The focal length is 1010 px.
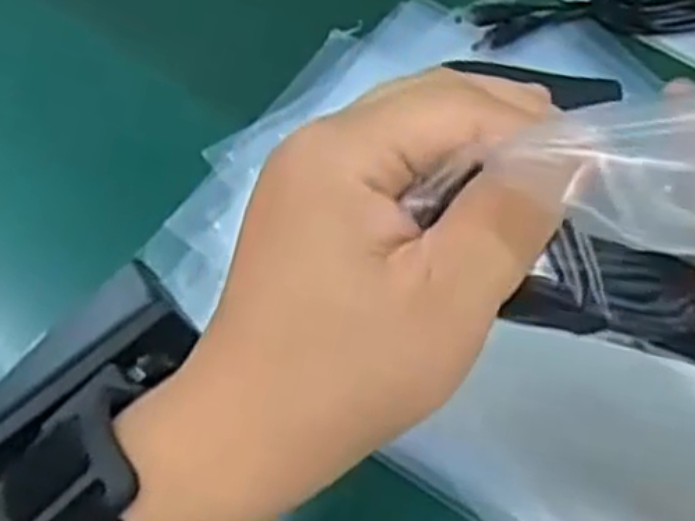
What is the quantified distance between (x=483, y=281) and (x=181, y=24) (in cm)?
39.4

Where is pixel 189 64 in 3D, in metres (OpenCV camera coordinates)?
(-0.090, -0.112, 0.571)

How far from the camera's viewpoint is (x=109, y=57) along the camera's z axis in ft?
1.791

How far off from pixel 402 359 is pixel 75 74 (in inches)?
14.87

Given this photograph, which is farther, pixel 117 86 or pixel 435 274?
pixel 117 86

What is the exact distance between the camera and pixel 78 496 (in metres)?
0.220

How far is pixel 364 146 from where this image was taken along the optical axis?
0.712 feet

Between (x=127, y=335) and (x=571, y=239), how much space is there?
11.7 centimetres

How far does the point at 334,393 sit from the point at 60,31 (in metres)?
0.376

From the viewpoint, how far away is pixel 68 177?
1.814 feet

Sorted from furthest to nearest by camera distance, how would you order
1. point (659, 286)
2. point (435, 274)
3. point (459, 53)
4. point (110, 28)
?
point (110, 28) > point (459, 53) > point (659, 286) > point (435, 274)

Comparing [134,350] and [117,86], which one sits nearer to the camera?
[134,350]

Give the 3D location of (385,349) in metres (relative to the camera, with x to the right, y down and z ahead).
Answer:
(0.008, 0.019, 0.213)

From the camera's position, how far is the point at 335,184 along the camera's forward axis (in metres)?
0.213

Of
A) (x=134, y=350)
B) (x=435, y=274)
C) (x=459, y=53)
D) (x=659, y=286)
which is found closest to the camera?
(x=435, y=274)

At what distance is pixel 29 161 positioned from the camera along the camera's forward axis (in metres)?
0.536

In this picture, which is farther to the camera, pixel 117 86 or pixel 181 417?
pixel 117 86

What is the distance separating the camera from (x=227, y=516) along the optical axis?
0.719 feet

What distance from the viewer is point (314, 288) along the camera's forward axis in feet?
0.698

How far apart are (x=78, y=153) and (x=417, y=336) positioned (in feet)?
1.247

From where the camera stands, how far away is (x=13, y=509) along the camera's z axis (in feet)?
0.735

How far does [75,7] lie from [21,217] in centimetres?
11.4

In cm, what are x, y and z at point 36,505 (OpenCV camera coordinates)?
(-6.6, 5.2, 22.3)
